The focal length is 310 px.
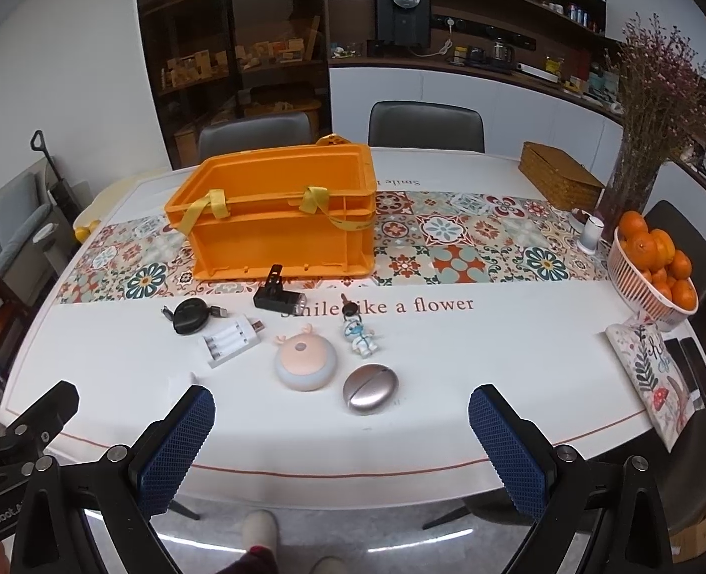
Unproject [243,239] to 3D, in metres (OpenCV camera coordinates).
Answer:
(-0.156, -0.069, 0.417)

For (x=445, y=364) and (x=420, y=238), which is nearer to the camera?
(x=445, y=364)

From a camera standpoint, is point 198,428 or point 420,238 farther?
point 420,238

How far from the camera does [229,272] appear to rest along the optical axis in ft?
1.49

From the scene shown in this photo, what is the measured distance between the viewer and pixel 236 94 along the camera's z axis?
1151 mm

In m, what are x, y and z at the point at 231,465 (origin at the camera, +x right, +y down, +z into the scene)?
(-0.128, 0.189, 0.269)

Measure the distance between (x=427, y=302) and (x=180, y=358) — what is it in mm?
354

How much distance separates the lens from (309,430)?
0.30 m

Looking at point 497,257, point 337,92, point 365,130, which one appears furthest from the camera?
point 365,130

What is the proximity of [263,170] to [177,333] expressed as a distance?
31.1cm

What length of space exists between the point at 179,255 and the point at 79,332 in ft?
0.83

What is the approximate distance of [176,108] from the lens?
118.8 cm

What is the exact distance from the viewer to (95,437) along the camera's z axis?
26.4cm

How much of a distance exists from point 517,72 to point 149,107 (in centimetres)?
209.4

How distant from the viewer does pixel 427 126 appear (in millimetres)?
860

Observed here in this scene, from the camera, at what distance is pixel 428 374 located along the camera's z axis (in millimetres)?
350

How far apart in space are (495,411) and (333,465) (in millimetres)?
241

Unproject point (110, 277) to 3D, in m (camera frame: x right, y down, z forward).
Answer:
(-0.495, -0.026, 0.486)

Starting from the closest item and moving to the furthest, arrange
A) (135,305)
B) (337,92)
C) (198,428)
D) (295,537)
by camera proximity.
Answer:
(198,428) → (135,305) → (295,537) → (337,92)

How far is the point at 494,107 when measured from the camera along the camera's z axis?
3.803 ft

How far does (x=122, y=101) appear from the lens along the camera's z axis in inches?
47.19

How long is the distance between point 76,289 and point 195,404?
0.66 m

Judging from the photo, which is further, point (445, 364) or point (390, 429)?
point (445, 364)
